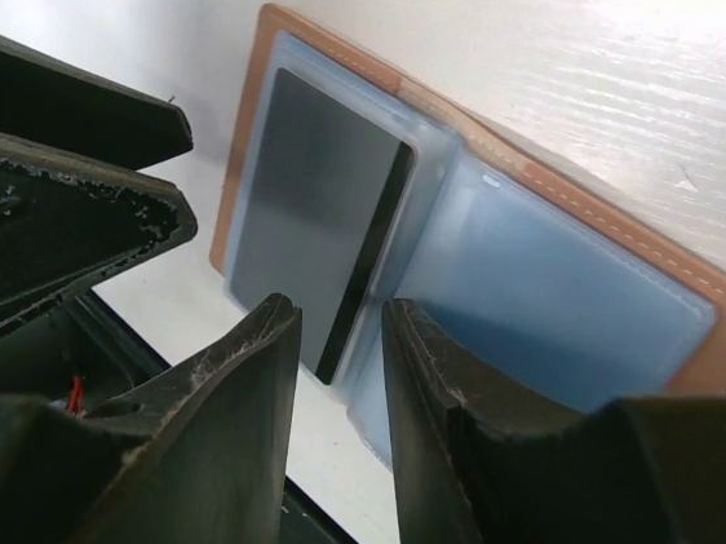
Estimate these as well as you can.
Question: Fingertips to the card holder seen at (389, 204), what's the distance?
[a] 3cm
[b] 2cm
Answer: a

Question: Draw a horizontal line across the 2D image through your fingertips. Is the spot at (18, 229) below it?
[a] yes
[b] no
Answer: b

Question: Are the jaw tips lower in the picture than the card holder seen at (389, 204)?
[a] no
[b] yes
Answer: b

